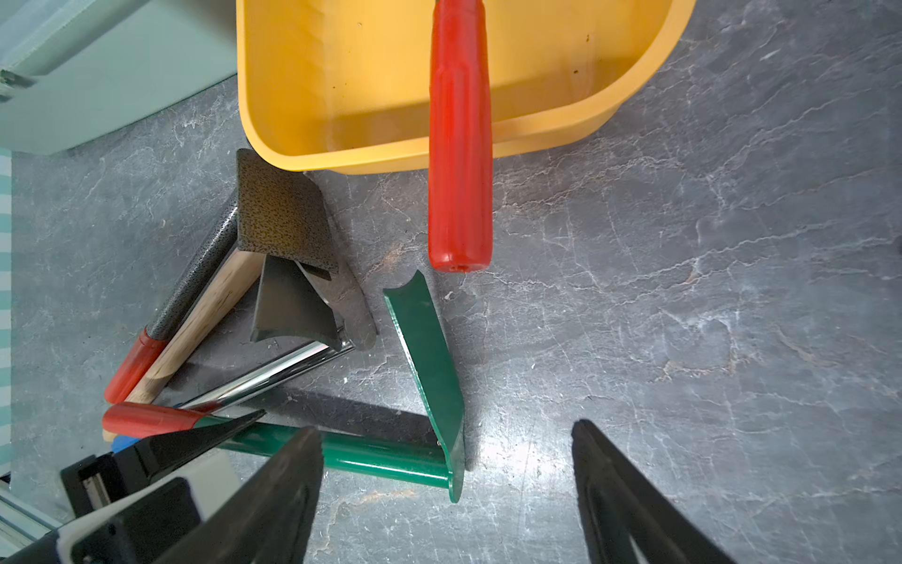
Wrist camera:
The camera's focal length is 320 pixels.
[request] Rotating the picture 90 degrees counterclockwise, which would sit farther left, the red grip or the green hoe?
[reply] the red grip
[request] If the image is covered over from the top downward, is the red grip hidden before the green hoe?
[reply] yes
[request] If something moved straight from the lens to each object at the same pace, which trip, to the green hoe or the red grip, would be quicker?
[reply] the red grip
